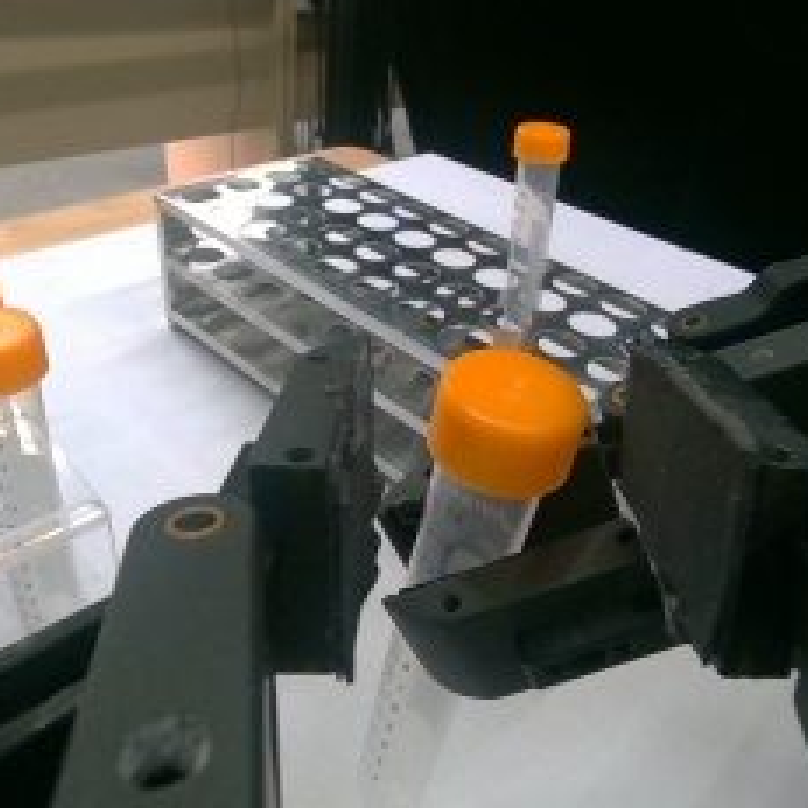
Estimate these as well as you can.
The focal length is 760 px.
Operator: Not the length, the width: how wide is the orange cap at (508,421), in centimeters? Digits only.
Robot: 1.9
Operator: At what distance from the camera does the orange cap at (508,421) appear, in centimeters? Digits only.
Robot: 9.7
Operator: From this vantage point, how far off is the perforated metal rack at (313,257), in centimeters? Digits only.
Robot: 31.1
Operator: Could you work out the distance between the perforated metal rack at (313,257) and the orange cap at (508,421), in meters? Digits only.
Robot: 0.229
